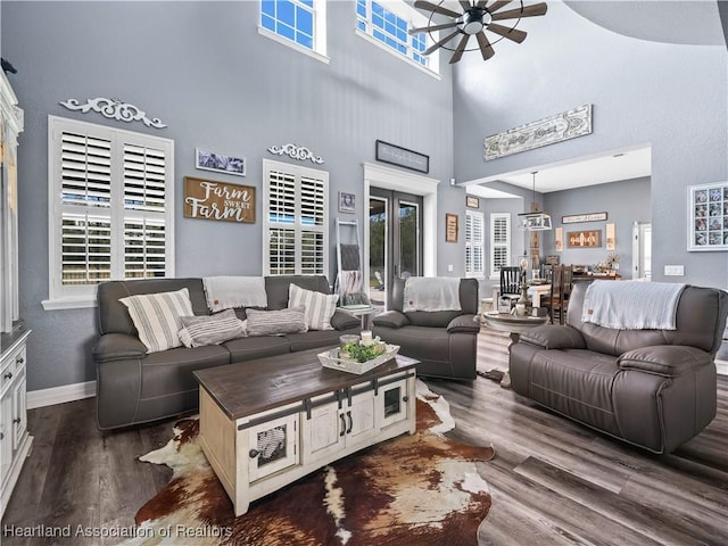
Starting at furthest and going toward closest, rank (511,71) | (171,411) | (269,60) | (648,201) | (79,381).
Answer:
(648,201) > (511,71) > (269,60) > (79,381) > (171,411)

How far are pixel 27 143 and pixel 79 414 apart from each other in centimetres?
217

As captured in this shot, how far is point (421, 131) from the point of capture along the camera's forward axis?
224 inches

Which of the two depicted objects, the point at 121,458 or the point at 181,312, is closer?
the point at 121,458

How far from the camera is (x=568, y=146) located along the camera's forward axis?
475cm

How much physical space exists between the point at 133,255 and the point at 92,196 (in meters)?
0.59

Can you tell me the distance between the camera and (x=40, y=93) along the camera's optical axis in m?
2.88

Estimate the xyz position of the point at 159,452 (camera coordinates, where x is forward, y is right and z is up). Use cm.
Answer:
(213, -123, -108)

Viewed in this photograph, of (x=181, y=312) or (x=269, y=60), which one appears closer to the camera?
(x=181, y=312)

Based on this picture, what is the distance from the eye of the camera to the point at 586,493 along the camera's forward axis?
1.76 meters

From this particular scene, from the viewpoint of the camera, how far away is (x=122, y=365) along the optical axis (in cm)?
238

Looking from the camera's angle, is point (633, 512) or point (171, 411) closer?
point (633, 512)

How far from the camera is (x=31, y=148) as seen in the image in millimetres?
2832

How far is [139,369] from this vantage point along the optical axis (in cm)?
242

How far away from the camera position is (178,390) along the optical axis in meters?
2.53

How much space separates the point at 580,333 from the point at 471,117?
427 cm

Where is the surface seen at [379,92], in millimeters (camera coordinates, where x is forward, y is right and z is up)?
(5160, 224, 2634)

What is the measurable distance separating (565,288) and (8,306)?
237 inches

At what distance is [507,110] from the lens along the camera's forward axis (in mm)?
5352

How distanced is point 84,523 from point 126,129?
310cm

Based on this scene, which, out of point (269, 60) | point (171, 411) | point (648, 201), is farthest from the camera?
point (648, 201)

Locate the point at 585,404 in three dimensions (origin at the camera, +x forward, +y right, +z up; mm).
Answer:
(2297, 1439, -854)

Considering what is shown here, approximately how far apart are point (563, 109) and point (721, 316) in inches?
138
